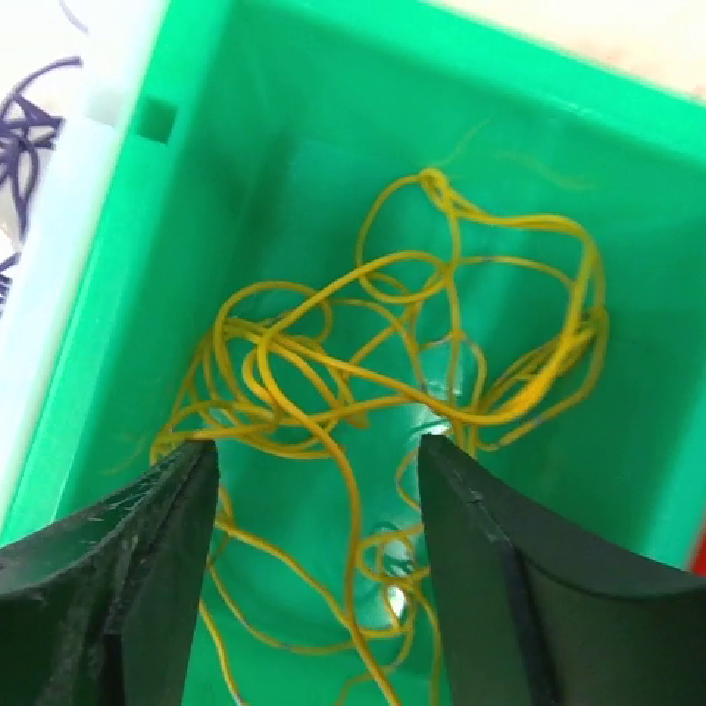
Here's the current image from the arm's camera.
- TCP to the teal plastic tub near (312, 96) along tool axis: 5.8 cm
